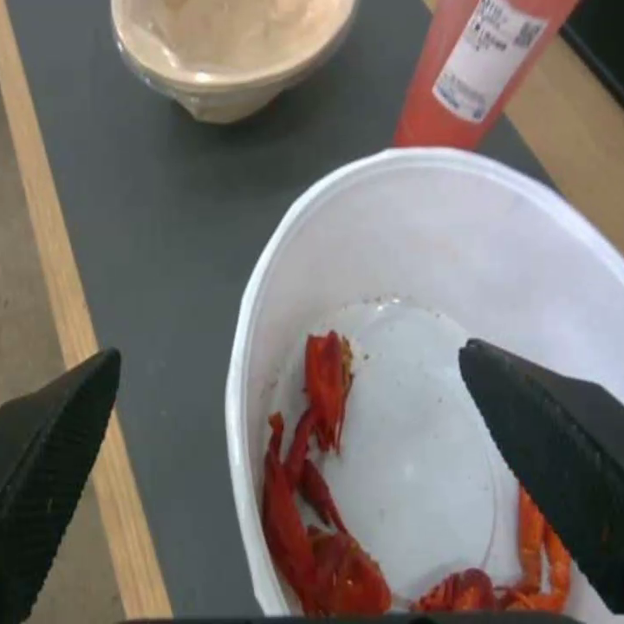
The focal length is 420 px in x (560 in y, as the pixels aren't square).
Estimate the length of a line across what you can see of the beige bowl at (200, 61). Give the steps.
Physical size: about 13.4 cm
Edges: (126, 61), (323, 61)
Apparent size = 323 - 126 = 197 px
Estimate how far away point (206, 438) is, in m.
0.25
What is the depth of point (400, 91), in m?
0.39
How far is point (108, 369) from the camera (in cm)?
11.1
